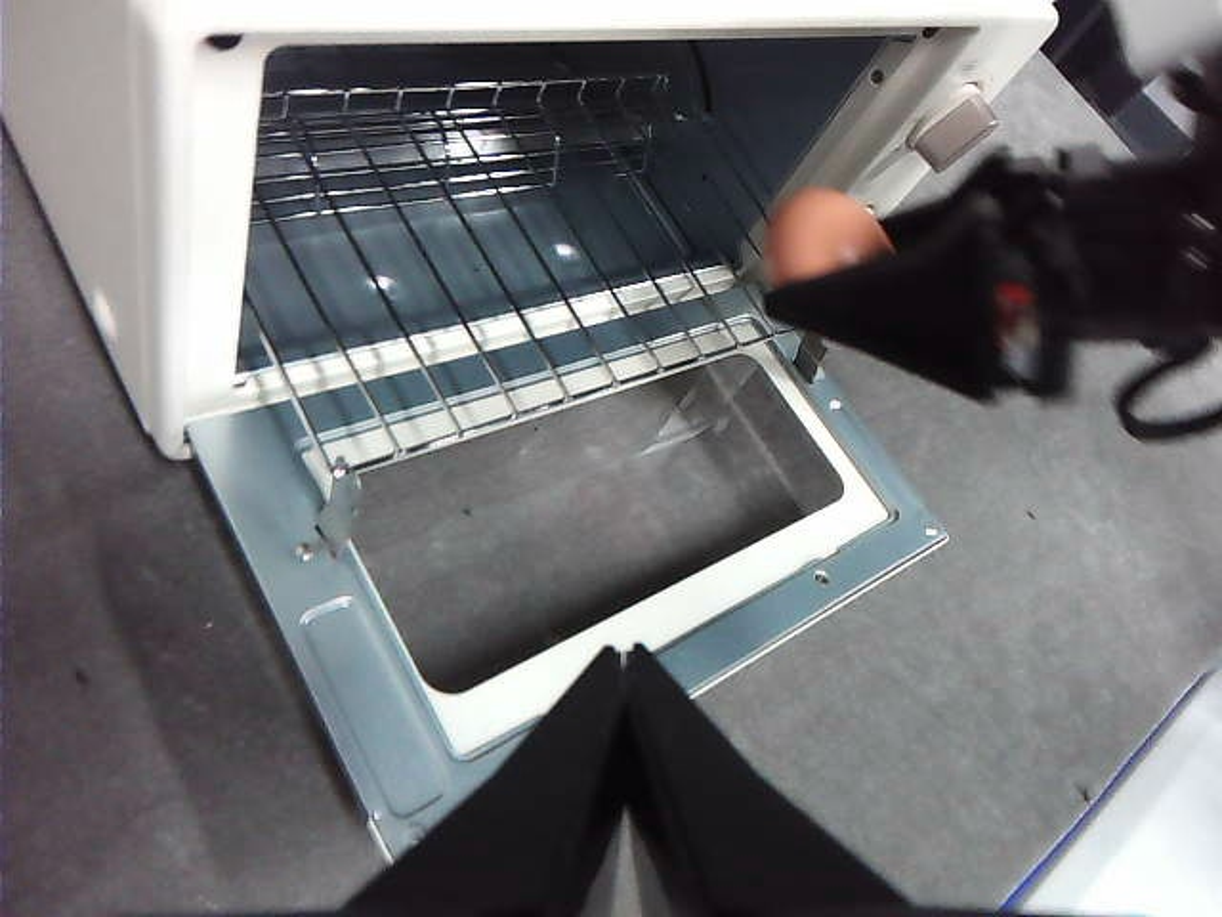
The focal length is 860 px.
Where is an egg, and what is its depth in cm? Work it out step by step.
Position in the image: (821, 234)
Edge pixels: (766, 246), (870, 214)
Span in pixels = √((870 - 766)² + (246 - 214)²) = 109 px
Actual span ≈ 4.1 cm
Depth = focal length × actual span / span in pixels = 860 × 4.1 / 109 = 32.3 cm
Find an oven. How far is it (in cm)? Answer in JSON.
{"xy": [417, 272], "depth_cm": 41.3}
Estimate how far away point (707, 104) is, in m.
0.46
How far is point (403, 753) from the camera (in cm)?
30.0
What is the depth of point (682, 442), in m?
0.44
